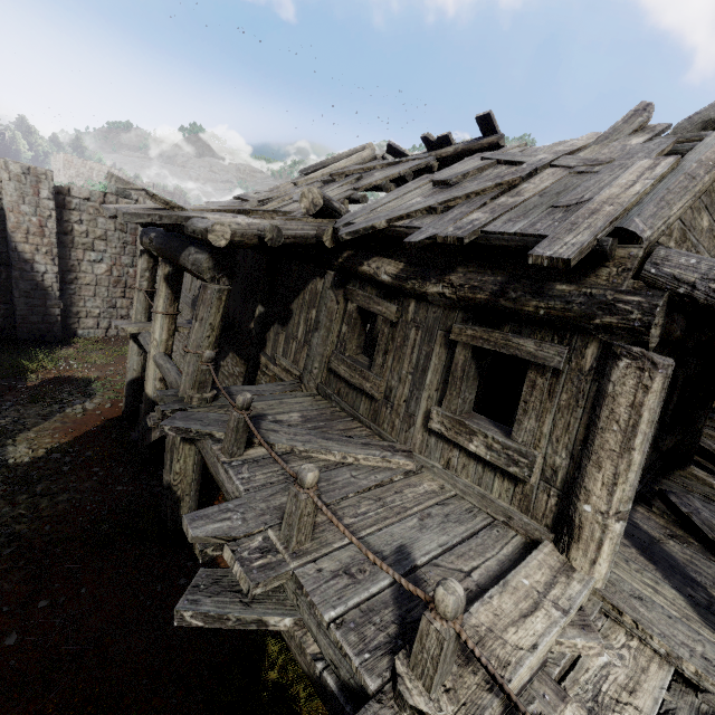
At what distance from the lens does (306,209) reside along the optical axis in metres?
5.98

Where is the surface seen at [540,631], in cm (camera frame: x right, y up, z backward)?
(142, -213, -277)

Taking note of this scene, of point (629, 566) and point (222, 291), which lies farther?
point (222, 291)

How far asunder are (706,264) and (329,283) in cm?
494

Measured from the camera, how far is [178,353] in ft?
45.3

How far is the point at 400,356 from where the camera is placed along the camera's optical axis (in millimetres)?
5328

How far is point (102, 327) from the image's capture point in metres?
15.9

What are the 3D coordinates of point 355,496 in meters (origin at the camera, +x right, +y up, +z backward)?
(-0.02, -1.57, -4.04)

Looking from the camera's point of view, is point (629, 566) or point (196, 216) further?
point (196, 216)

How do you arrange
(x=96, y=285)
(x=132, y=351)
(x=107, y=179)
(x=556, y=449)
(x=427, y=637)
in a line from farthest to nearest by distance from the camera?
(x=96, y=285) → (x=132, y=351) → (x=107, y=179) → (x=556, y=449) → (x=427, y=637)

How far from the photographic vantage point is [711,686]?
2.74m

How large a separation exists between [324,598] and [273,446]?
7.06 ft

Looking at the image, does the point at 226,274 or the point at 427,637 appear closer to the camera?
the point at 427,637

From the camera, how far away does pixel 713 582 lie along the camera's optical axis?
388 centimetres

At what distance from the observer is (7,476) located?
6.74 metres

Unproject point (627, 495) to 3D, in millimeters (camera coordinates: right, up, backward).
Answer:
(2417, -1236, -3203)

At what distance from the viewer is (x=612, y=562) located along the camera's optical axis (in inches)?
130

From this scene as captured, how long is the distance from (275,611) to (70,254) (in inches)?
662

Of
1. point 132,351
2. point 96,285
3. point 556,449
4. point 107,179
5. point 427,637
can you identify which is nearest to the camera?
point 427,637

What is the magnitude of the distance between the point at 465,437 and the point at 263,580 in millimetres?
2643

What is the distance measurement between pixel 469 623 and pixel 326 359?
15.2 ft

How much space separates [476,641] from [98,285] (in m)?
18.2

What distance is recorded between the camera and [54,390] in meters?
10.2
